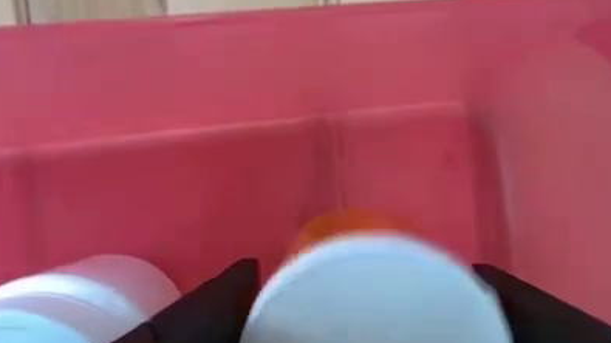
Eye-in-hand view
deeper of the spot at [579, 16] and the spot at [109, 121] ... The spot at [109, 121]
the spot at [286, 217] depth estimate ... 5.8 in
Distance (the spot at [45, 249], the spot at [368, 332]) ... 4.0 in
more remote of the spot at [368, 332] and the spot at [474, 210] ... The spot at [474, 210]
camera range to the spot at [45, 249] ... 5.4 in
